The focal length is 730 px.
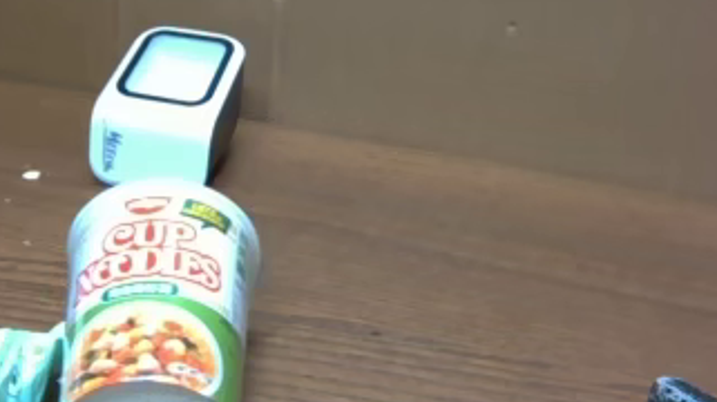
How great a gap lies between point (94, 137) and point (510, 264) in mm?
301

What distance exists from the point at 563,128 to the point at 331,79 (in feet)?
0.658

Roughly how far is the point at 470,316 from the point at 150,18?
0.393 metres

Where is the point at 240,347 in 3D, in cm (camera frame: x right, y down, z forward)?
(-5.0, 6.0, 30.2)

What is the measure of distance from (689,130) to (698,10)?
0.321ft

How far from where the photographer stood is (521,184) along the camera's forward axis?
614mm

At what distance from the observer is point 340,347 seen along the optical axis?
399 millimetres

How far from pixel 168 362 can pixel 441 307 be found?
0.690 ft

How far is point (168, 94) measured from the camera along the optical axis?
0.508 metres

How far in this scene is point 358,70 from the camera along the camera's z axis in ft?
2.060

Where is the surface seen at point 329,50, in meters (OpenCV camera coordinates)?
(-0.026, -0.131, 0.624)

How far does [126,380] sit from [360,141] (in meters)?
0.409

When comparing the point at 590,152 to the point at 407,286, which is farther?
the point at 590,152

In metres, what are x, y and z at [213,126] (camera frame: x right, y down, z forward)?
(-0.102, -0.052, 0.496)

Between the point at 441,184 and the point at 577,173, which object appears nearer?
the point at 441,184

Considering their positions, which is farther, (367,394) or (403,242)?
(403,242)

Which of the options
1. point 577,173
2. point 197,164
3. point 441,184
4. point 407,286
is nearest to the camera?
point 407,286

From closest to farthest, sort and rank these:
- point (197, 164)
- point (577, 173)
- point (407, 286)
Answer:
point (407, 286) < point (197, 164) < point (577, 173)

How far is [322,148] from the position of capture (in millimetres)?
626

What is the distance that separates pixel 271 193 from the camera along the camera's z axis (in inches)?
21.26

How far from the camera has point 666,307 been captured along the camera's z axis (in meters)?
0.480

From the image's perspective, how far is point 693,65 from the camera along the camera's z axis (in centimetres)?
58.7

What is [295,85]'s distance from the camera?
2.108 ft
